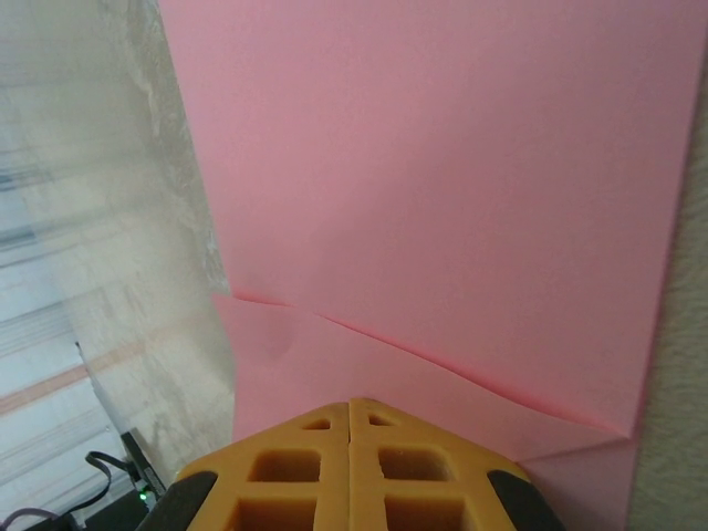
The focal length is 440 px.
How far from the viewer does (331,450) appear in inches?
2.75

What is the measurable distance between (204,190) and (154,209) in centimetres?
4.7

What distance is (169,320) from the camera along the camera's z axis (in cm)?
18.4

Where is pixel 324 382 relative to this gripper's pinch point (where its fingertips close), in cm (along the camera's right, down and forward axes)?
(-0.7, -0.7, 0.4)

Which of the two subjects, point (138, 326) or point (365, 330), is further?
point (138, 326)

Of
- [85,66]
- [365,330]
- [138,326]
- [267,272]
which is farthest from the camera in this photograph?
[138,326]

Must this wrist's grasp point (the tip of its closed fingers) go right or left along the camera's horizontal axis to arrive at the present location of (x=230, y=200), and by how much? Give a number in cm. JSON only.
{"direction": "left", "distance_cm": 2.9}

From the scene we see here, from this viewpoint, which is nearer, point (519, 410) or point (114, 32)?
point (519, 410)

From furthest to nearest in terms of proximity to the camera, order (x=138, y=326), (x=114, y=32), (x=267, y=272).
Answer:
(x=138, y=326) > (x=114, y=32) > (x=267, y=272)

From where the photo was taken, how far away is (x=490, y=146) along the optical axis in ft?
0.164

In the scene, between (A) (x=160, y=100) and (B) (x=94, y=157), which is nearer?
(A) (x=160, y=100)

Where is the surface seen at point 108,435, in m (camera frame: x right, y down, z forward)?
(-0.397, 0.282, 0.707)

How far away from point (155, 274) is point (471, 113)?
0.160 metres

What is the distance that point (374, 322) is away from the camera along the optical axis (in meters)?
0.078

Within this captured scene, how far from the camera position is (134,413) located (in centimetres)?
39.8

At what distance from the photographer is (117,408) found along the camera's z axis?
0.503 metres

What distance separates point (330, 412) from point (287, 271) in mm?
30

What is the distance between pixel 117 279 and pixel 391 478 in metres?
0.216

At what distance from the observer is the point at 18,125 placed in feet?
1.036

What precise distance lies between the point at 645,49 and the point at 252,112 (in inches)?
2.56

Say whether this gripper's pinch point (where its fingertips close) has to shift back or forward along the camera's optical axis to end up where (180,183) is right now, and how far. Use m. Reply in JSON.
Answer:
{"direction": "forward", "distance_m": 0.030}

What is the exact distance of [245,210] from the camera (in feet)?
0.324

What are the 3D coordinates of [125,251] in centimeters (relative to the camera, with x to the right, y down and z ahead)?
(-10.5, -0.5, 20.2)

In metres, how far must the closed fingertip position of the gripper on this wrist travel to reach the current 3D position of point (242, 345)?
0.044

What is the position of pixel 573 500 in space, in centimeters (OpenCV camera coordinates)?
(3.1, 3.3, 5.9)

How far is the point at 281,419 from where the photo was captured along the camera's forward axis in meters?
0.122

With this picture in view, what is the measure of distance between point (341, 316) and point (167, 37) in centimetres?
7.5
